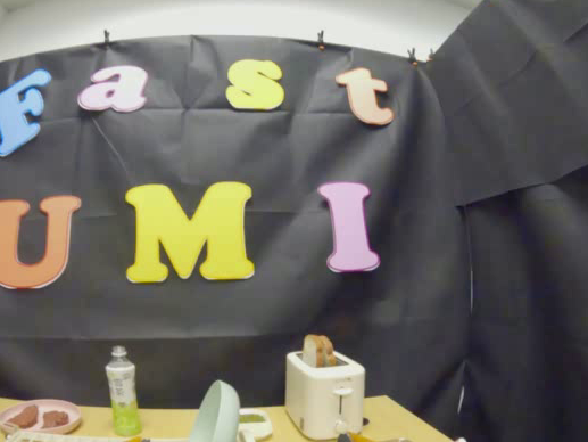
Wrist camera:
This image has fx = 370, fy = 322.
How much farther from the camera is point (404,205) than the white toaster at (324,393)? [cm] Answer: 55.7 cm.
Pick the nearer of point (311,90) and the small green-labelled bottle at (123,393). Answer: The small green-labelled bottle at (123,393).
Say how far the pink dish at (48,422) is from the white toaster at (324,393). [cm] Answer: 56.7 cm.
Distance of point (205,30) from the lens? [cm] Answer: 115.3 cm.
